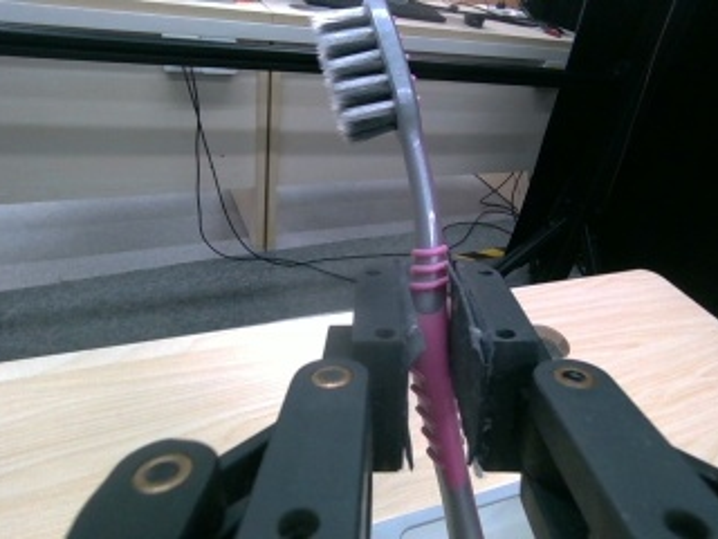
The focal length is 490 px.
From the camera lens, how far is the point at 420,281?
9.5 cm

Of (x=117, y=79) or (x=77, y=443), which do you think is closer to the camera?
(x=77, y=443)

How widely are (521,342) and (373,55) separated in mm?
57

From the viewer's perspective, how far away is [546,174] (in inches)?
55.89

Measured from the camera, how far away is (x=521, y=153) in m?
1.828

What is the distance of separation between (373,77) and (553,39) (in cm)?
164.8

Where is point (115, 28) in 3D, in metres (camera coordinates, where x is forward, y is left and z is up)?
(1.033, 0.512, 0.508)

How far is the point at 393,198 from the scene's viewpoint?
1.969 meters

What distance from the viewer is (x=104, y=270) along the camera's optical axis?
1483 millimetres

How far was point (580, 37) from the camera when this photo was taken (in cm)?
117.0

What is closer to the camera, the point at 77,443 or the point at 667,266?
the point at 77,443

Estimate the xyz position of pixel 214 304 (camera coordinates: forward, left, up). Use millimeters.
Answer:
(1432, 420, -101)

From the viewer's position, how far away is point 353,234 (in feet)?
6.005

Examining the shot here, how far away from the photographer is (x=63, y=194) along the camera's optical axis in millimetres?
1272

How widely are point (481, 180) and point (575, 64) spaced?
94.0cm

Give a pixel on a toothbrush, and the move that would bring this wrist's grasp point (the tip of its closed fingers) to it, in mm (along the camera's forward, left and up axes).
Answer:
(420,293), offset (-17, 3, 2)

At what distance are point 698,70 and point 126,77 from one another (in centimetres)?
136.3

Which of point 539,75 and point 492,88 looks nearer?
point 539,75
